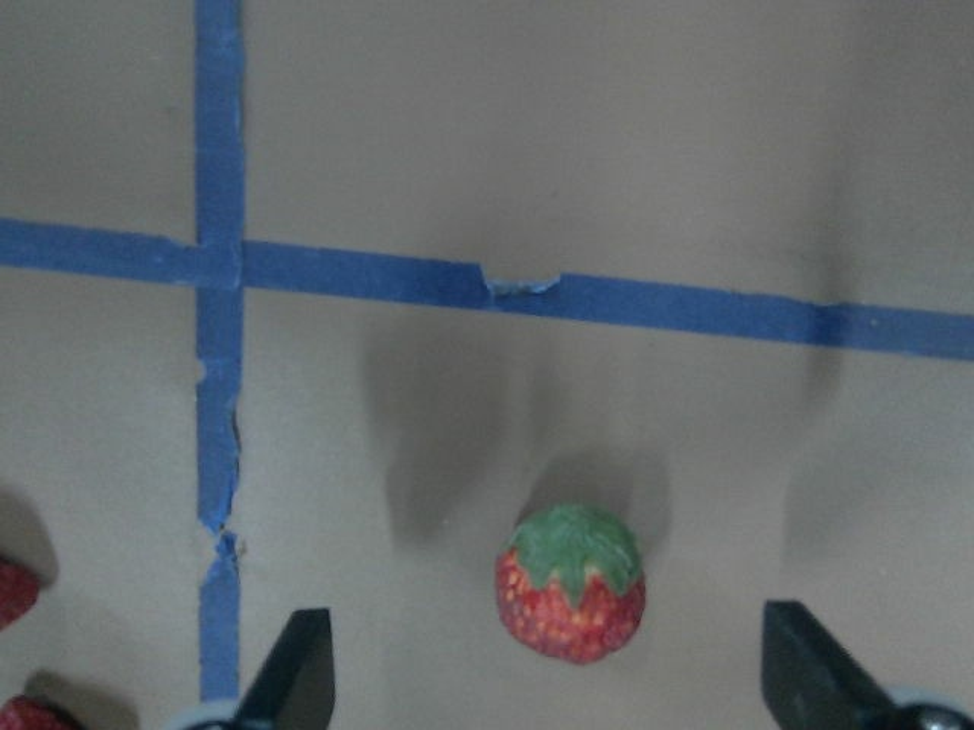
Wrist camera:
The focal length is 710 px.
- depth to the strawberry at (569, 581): 14 cm
